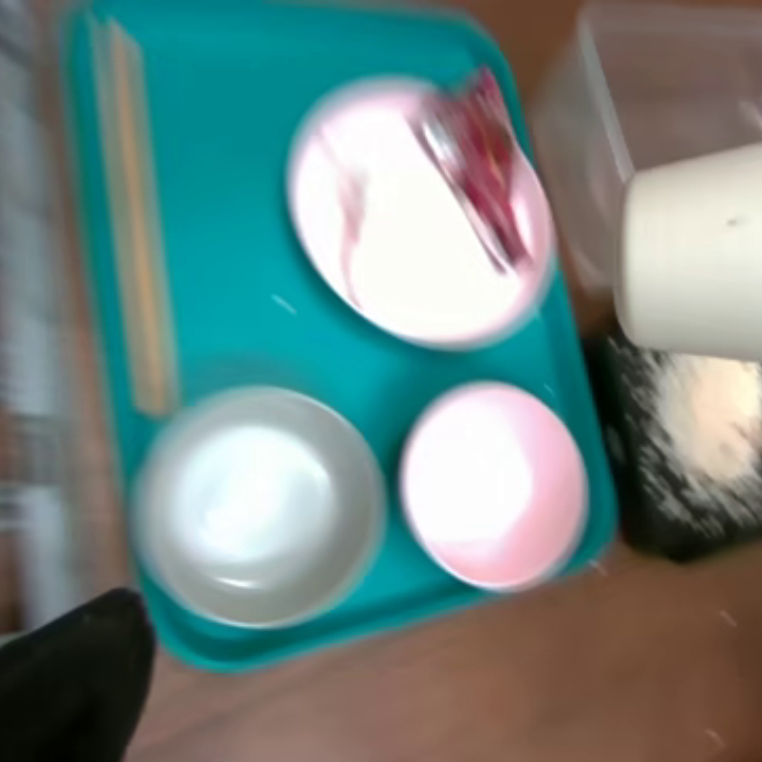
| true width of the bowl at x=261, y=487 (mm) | 124 |
